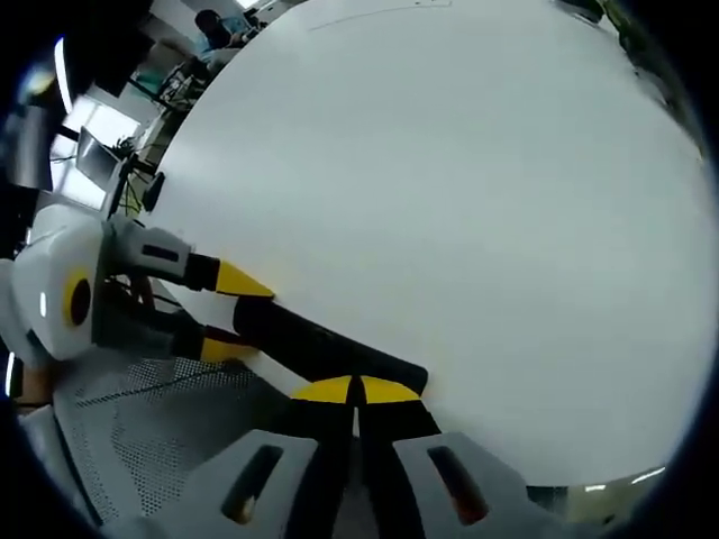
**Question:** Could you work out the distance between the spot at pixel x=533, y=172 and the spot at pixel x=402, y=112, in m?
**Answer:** Approx. 0.118 meters

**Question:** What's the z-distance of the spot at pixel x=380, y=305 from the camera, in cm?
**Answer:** Approx. 15.0 centimeters

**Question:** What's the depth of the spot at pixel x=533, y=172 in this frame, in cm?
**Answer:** Approx. 12.2 centimeters

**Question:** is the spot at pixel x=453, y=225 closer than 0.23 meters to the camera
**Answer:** Yep

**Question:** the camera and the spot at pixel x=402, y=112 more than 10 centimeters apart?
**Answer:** Yep

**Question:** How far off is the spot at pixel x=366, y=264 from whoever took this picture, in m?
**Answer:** Approx. 0.159 meters

